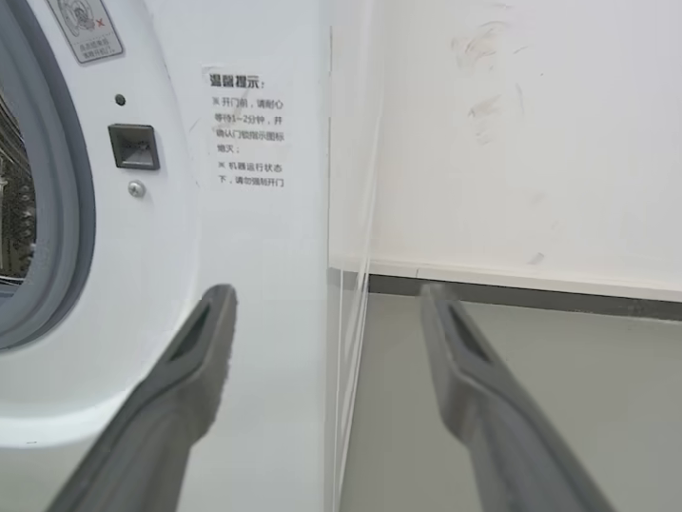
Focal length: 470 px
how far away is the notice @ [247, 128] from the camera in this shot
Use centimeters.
19.7 centimeters.

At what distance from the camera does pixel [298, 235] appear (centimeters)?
22.1 centimeters.

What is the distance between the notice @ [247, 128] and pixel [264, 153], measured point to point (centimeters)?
1.2 centimeters.

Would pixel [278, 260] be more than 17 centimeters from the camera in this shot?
Yes.

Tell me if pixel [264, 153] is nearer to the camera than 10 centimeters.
No.

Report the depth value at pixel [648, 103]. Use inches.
28.6 inches.

